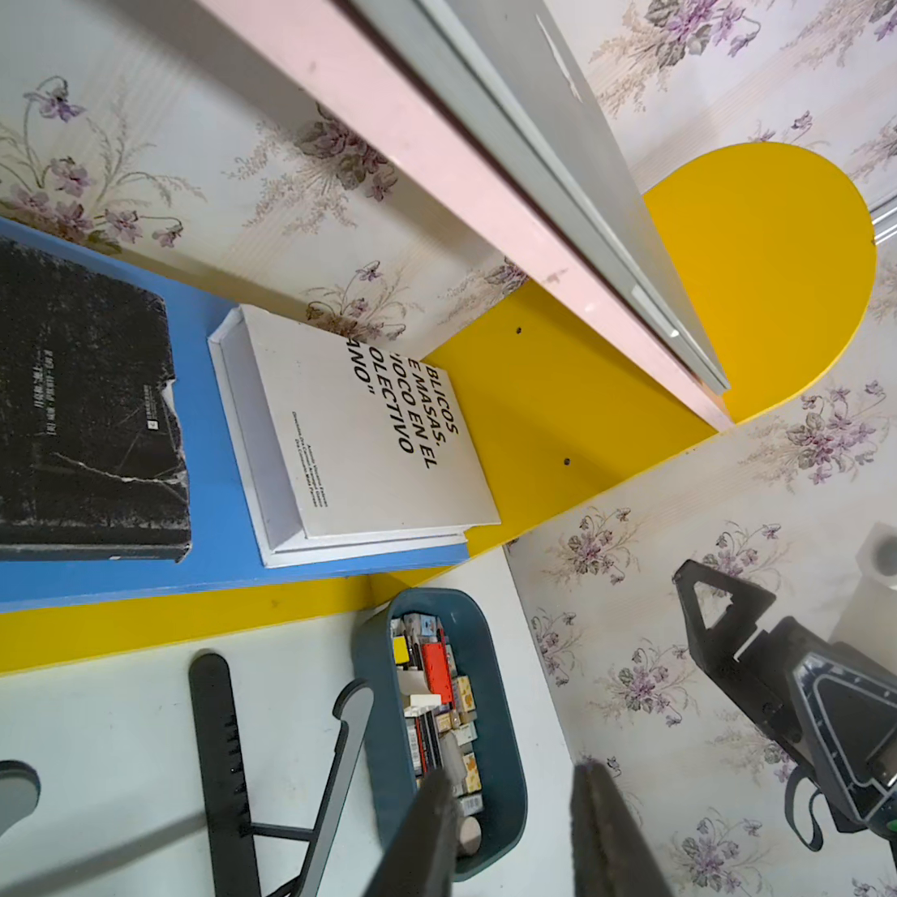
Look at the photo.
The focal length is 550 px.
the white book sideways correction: 0.111 m to the left
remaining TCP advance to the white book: 0.305 m
